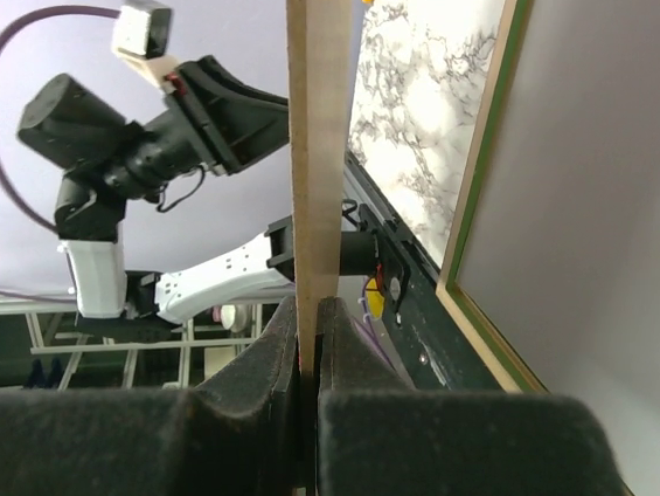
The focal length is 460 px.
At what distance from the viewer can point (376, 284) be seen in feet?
2.15

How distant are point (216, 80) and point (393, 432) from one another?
420 millimetres

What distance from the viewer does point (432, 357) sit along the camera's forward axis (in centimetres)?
48.9

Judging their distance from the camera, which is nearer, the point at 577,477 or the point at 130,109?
the point at 577,477

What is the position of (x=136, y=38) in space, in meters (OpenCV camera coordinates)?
(-0.157, -0.170, 0.368)

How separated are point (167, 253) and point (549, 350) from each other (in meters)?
0.76

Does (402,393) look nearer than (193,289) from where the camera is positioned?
Yes

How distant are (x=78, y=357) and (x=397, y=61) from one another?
2690 mm

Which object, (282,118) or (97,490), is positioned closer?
(97,490)

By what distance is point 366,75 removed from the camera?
0.70m

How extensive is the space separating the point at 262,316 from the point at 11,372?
153.8 centimetres

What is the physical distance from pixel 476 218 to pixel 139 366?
2.73 metres

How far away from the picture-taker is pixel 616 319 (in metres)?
0.26

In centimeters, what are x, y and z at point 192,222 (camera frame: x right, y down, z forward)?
(-26.6, -4.9, 88.7)

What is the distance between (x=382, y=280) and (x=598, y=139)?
0.39 m

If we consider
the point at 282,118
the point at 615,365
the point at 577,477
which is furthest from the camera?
the point at 282,118

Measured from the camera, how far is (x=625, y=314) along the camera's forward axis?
0.832ft

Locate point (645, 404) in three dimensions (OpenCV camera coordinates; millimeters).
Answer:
(169, 84, 242)

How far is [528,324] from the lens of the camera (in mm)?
332

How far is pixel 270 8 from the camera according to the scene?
0.72 metres

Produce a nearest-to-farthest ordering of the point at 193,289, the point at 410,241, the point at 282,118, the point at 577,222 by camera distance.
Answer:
the point at 577,222 → the point at 282,118 → the point at 410,241 → the point at 193,289

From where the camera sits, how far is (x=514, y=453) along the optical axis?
31 millimetres

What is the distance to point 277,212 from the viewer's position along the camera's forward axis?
3.003ft
